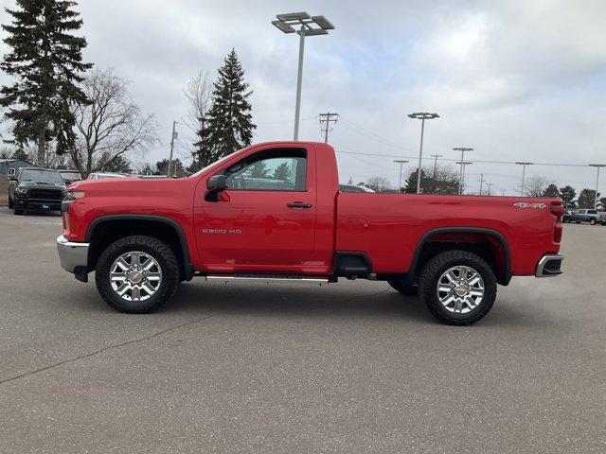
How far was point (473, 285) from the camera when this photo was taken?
236 inches

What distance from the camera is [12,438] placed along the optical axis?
301cm

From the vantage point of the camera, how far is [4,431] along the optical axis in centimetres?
309

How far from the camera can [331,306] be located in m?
6.84

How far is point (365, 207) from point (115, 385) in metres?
3.19

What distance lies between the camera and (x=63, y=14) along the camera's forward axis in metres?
38.8

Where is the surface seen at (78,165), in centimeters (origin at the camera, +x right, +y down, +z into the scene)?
(-2204, -608, 5188)

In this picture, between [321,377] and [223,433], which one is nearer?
[223,433]

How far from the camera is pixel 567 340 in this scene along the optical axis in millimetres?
5633

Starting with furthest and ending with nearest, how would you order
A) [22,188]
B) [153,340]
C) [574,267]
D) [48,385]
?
1. [22,188]
2. [574,267]
3. [153,340]
4. [48,385]

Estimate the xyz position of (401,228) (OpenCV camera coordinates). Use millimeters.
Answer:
(1091, 16, 5895)

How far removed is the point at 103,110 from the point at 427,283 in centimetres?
5310

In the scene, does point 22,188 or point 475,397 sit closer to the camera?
point 475,397

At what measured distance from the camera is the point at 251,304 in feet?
22.2

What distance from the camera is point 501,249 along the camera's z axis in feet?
20.2

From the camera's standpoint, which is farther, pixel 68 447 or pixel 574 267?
pixel 574 267

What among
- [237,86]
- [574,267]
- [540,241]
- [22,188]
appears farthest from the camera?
[237,86]

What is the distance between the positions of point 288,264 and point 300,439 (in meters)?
3.00

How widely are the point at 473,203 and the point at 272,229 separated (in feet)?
7.46

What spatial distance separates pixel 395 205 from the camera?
589 centimetres

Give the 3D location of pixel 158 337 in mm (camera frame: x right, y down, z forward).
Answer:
(-1392, 1063, 5102)

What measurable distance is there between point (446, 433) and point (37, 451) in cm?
237

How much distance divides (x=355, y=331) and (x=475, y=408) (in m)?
2.05
